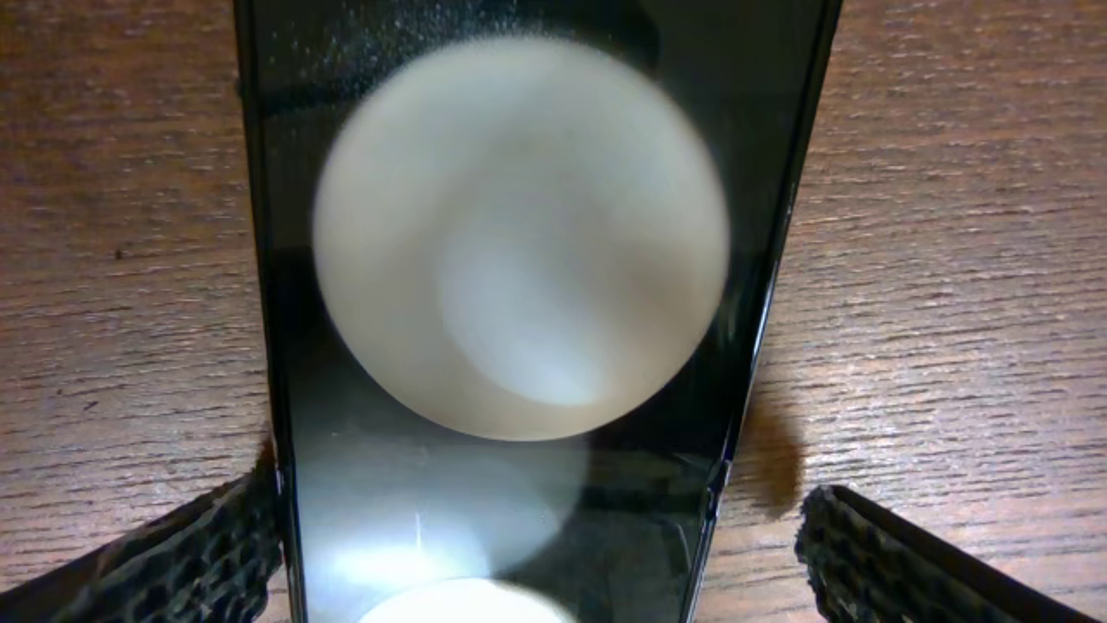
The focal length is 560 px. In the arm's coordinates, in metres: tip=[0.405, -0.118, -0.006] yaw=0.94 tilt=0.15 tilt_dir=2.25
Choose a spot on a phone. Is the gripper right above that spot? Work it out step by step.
Phone: at (571, 520)
Where the gripper would land: (548, 503)
Offset right in the image ~ 0.004 m
Offset up in the image ~ -0.004 m
Image right, in the arm's axes = (cos(yaw), sin(yaw)) = (cos(0.94), sin(0.94)) = (0.590, 0.808)
Image up, in the arm's axes = (-sin(yaw), cos(yaw)) = (-0.808, 0.590)
Move = offset right * image right + offset up * image up = 0.004 * (0.590, 0.808) + (-0.004) * (-0.808, 0.590) = (0.006, 0.001) m
Goal = tip + move = (0.405, -0.118) + (0.006, 0.001) = (0.411, -0.117) m
Distance to move = sqrt(0.006**2 + 0.001**2) = 0.006 m
Lined up (within 0.02 m)? 0.006 < 0.02, so yes
